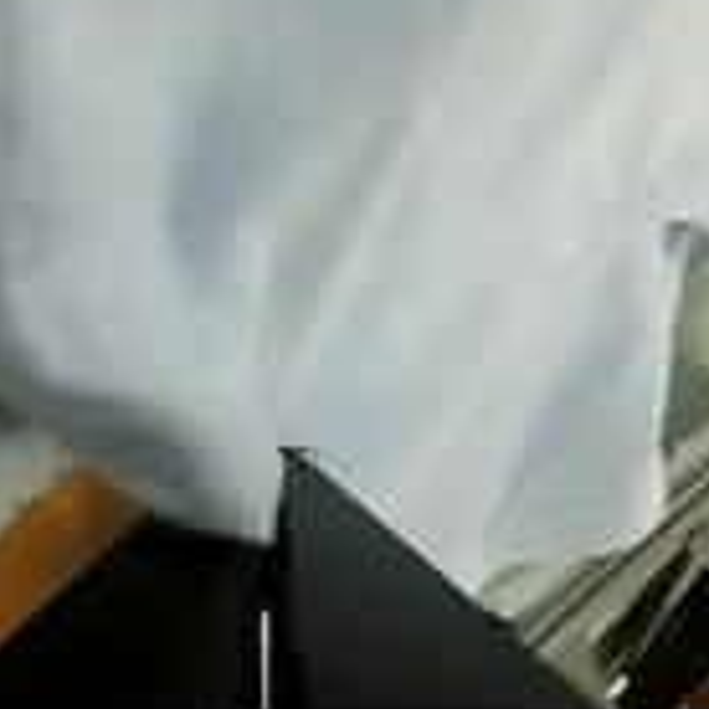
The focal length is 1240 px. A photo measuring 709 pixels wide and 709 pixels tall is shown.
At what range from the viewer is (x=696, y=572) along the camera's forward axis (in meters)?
0.62

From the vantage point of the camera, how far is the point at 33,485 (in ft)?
0.54

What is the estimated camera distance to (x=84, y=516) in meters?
0.18

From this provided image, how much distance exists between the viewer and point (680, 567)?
2.006 ft

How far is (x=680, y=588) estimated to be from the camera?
2.044ft
